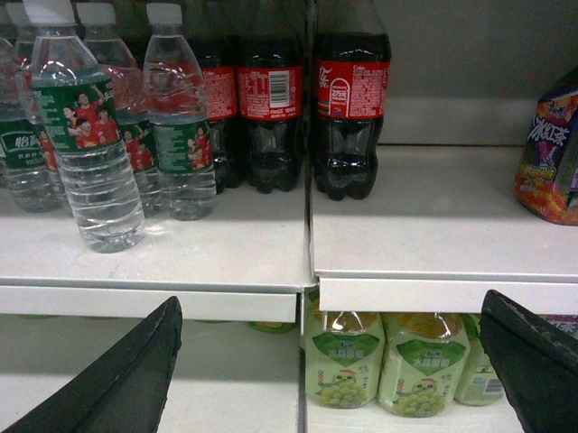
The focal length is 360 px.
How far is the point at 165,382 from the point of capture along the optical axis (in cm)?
8.9

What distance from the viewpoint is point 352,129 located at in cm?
40.4

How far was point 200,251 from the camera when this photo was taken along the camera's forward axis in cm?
37.7

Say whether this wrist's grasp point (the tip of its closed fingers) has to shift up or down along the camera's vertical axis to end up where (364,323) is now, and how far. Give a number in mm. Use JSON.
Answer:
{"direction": "down", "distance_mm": 88}

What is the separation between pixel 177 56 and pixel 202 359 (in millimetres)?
431

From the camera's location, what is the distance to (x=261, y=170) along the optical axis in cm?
46.8

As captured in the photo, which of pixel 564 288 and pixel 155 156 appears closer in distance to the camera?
pixel 564 288

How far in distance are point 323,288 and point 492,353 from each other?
0.750ft

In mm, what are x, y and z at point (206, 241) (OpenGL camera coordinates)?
(-96, -18, -392)

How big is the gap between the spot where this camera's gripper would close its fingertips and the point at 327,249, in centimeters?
25.7

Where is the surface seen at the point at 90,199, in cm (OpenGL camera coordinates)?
(-19.0, 2.4, -33.6)

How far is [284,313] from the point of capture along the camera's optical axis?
0.335m

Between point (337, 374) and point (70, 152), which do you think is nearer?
point (70, 152)

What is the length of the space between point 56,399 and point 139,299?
0.950ft

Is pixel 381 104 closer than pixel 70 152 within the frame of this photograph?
No

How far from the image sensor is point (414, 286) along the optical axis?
1.065 ft

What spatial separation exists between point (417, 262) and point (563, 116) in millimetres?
217

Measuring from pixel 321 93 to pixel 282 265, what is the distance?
19.6 centimetres

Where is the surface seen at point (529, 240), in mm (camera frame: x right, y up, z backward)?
(244, -16, -373)

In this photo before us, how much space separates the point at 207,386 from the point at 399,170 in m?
0.426

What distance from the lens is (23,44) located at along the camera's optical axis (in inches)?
13.72

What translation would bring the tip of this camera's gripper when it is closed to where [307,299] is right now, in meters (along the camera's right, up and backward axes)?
(0.003, -0.047, -0.234)

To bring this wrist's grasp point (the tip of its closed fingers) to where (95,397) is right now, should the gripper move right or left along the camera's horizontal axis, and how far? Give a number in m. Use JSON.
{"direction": "left", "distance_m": 0.045}

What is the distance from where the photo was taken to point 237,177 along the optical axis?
491 mm

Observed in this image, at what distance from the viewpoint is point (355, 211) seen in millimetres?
428
